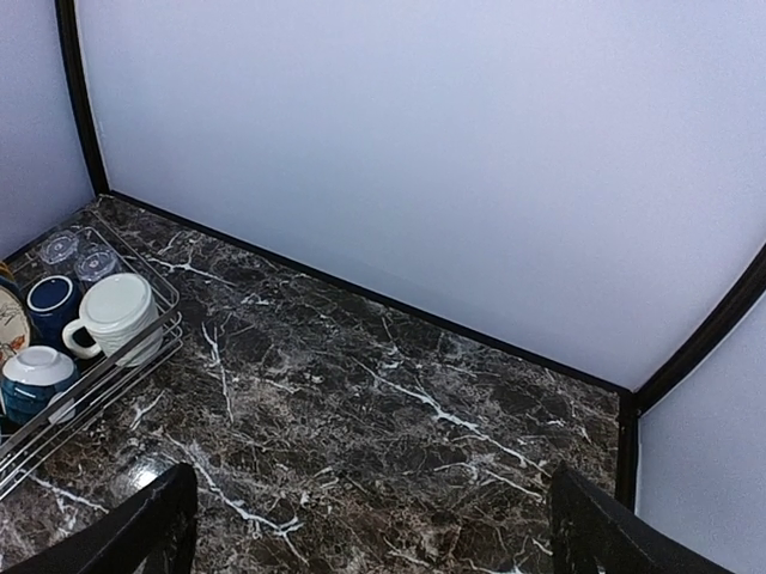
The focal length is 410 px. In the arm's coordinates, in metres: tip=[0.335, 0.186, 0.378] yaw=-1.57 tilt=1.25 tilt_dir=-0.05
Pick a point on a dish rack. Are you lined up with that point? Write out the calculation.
Dish rack: pixel (102, 370)
Where the gripper would land if lowered straight down: below the image
Offset right in the image ≈ -0.262 m
Offset up in the image ≈ 0.178 m
Image right, in the arm's axes = (cos(yaw), sin(yaw)) = (cos(-1.57), sin(-1.57)) = (0.001, -1.000)
Image up, in the arm's axes = (-sin(yaw), cos(yaw)) = (1.000, 0.001)
Move = offset right * image right + offset up * image up = -0.262 * (0.001, -1.000) + 0.178 * (1.000, 0.001) = (0.178, 0.262) m
Goal = tip + move = (0.335, 0.186) + (0.178, 0.262) = (0.513, 0.448) m
Length of the move = sqrt(0.178^2 + 0.262^2) = 0.317 m
Lined up (within 0.02 m)? 0.317 >= 0.02, so no
